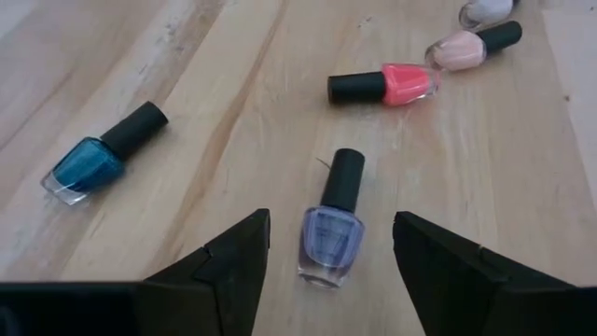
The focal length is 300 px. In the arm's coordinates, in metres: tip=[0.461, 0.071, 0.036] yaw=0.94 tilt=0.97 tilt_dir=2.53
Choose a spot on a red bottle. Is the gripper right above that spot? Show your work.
Red bottle: at (384, 85)
Where the gripper would land: (326, 239)
Gap right in the image ≈ 0.037 m
Gap up in the image ≈ 0.089 m
Image right, in the arm's axes = (cos(yaw), sin(yaw)) = (cos(0.94), sin(0.94)) = (0.590, 0.808)
Image up, in the arm's axes = (-sin(yaw), cos(yaw)) = (-0.808, 0.590)
Move = gap right × image right + gap up × image up = 0.037 × (0.590, 0.808) + 0.089 × (-0.808, 0.590) = (-0.050, 0.082) m
Target = tip + move = (0.461, 0.071) + (-0.050, 0.082) = (0.411, 0.153) m
Length of the move = √((-0.050)² + 0.082²) = 0.096 m
Lined up (within 0.02 m)? 0.096 ≥ 0.02, so no
